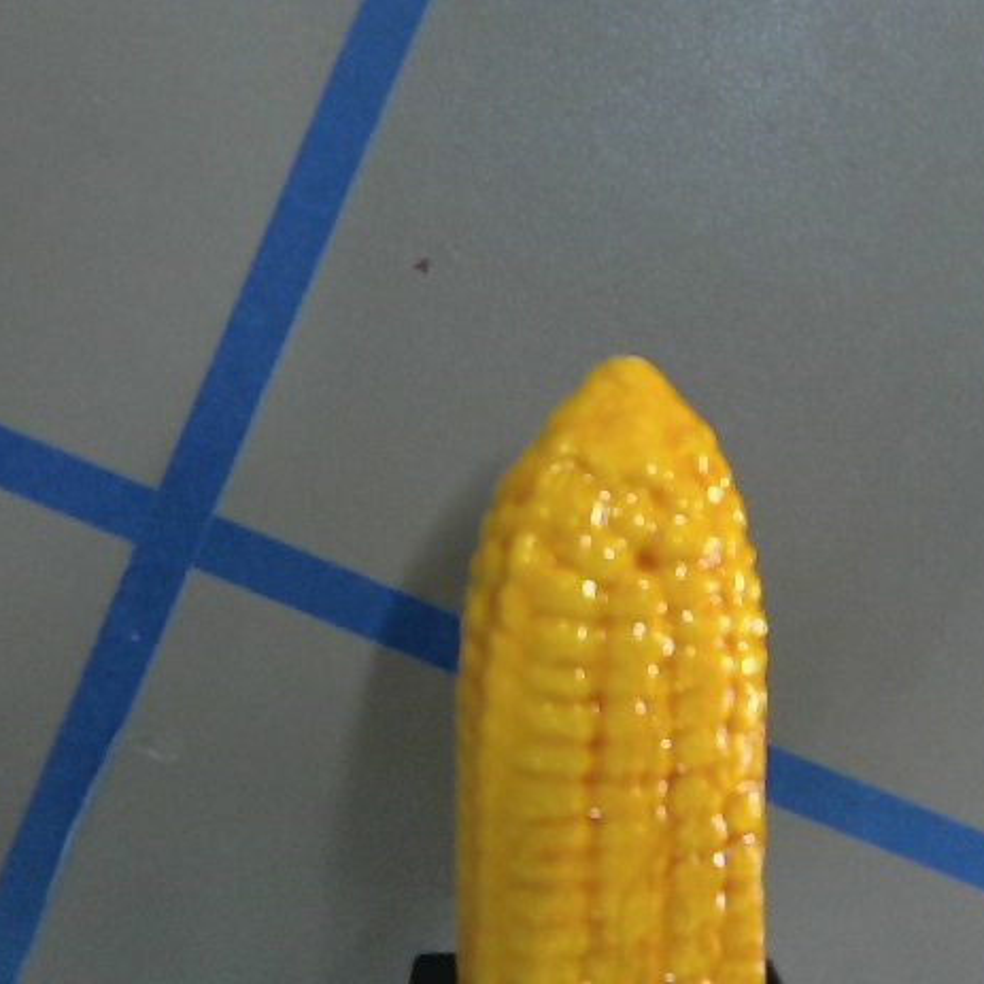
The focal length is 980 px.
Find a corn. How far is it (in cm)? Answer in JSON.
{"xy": [613, 664], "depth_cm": 12.2}
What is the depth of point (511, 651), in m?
0.125
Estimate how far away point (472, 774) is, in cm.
12.7
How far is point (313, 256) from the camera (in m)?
0.162
